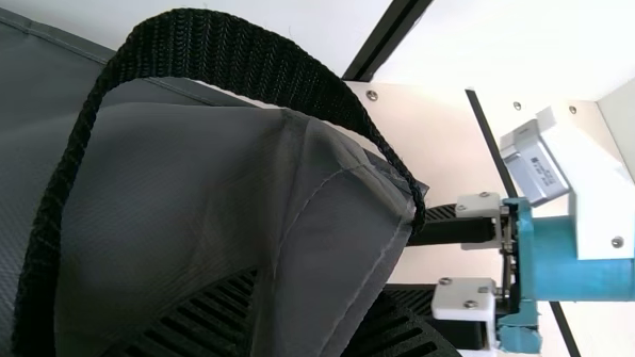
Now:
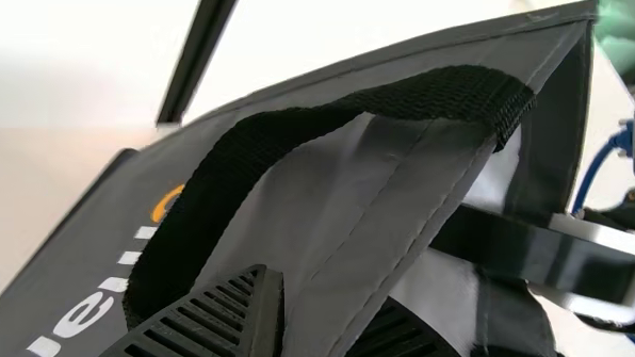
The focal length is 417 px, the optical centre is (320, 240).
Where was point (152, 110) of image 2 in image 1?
[355, 41]
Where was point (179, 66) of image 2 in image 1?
out of view
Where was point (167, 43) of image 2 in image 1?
out of view
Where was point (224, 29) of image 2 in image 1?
out of view
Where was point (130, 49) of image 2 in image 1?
out of view
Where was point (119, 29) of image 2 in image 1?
out of view
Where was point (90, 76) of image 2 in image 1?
out of view
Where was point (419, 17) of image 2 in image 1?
out of view
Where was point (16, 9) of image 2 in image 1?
out of view
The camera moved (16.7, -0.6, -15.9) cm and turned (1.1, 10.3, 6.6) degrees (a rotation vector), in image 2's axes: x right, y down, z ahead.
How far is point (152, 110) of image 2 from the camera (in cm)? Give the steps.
Same point in image 1: (355, 41)
Lens distortion: small
Without the rotation = (355, 41) rotated by (-1.1, -10.3, -6.6) degrees = (257, 51)
Disparity in x = 257 - 152 = 105 px
Pixels from centre = 257 - 320 = -63 px
Depth = (focal length × move right - pixels from centre × move ahead) / disparity = (417 × 16.7 - (-63) × (-15.9)) / 105 = (6963.9 - 1001.7) / 105 = 5962.2 / 105 = 56.8 cm
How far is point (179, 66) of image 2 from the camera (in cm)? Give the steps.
Same point in image 1: out of view, so can't triangulate
Depth ≈ 51.6 cm
